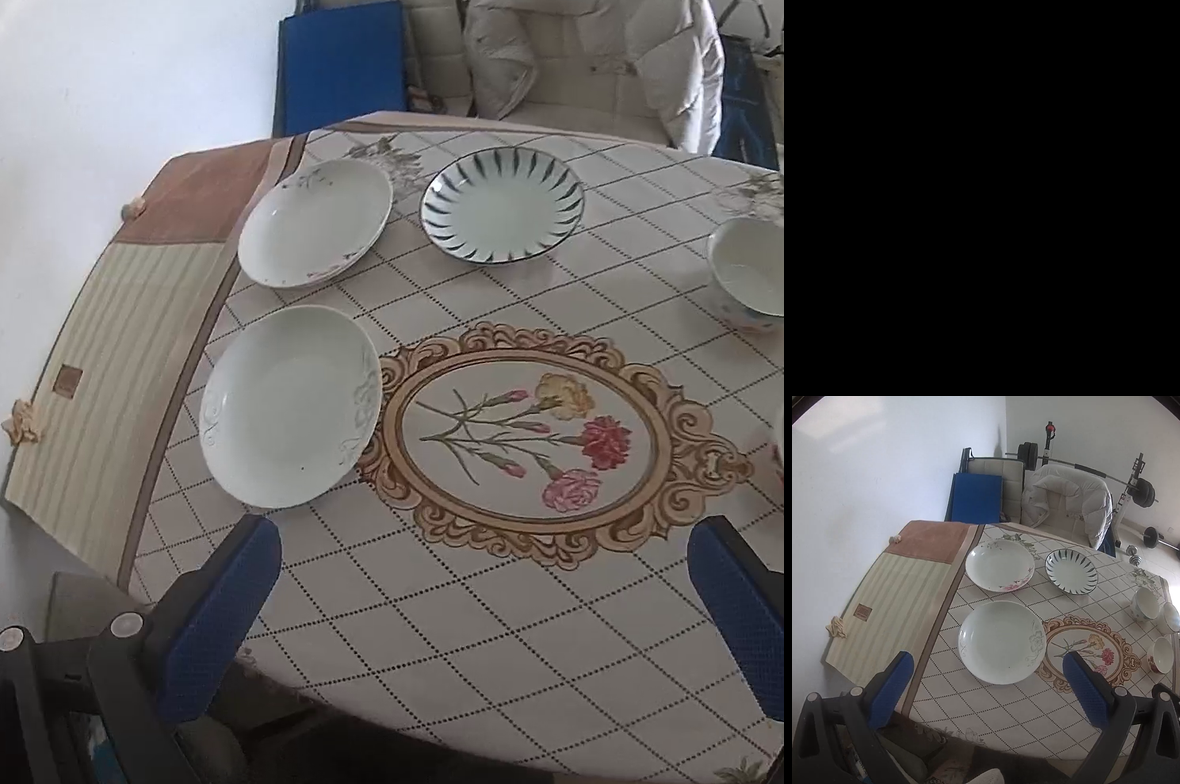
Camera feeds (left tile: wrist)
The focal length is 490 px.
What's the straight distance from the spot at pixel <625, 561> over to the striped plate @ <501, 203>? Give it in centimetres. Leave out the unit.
40.0
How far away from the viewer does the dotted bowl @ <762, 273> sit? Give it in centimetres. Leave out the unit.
36.9
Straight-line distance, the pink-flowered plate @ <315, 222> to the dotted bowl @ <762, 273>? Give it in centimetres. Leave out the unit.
52.5
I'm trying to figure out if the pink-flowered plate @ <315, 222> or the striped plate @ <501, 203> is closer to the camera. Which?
striped plate
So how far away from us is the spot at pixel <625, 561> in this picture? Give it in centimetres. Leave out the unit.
34.7
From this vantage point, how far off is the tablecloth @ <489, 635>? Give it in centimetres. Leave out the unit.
36.1
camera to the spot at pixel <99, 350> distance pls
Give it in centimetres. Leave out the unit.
65.5
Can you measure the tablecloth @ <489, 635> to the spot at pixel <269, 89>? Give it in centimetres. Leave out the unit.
117.9
